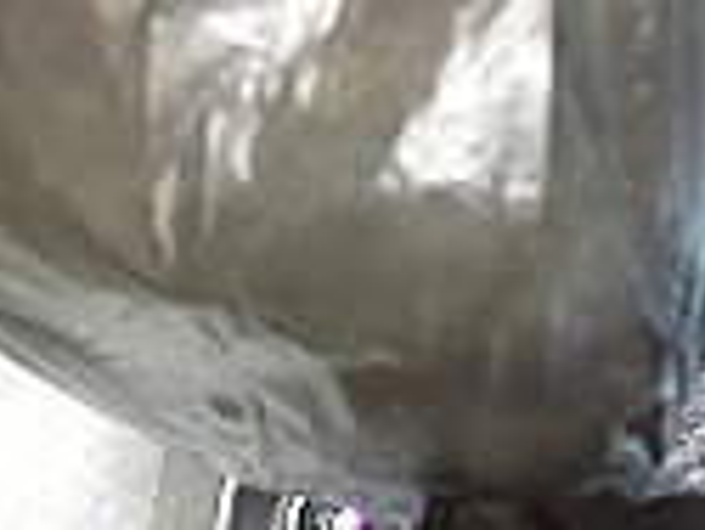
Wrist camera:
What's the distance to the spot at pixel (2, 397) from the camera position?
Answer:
19.4 inches
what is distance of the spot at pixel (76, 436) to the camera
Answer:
20.6 inches
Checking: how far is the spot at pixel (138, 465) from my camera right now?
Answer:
21.9 inches
